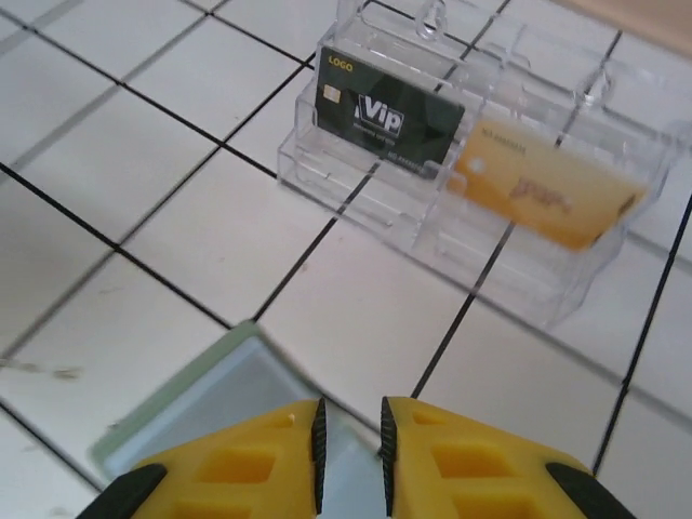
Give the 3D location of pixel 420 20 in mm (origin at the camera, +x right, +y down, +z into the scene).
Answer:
(64, -210, 365)

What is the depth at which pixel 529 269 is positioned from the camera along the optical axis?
269 mm

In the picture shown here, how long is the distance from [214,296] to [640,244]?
0.912ft

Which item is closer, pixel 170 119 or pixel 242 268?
pixel 242 268

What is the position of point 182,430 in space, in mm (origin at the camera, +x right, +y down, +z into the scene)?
(-83, 84, 215)

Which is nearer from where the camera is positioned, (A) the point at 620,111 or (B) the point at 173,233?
(B) the point at 173,233

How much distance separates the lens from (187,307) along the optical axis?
250mm

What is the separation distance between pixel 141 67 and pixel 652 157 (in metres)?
0.393

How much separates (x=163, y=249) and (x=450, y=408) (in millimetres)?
195

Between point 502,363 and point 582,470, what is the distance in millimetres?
194

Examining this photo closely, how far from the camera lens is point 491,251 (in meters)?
0.273

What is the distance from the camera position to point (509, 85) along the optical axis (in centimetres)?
33.6

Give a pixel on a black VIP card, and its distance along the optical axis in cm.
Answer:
(387,117), 24.9 cm

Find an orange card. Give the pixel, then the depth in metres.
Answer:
(546,195), 0.231 metres

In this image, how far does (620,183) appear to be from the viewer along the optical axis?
20.7 cm

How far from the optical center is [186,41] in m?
0.341

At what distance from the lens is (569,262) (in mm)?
273

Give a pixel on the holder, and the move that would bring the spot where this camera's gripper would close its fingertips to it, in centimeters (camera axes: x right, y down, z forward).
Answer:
(373, 200), offset (1.6, -7.7, 19.2)

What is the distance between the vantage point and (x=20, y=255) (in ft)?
0.848
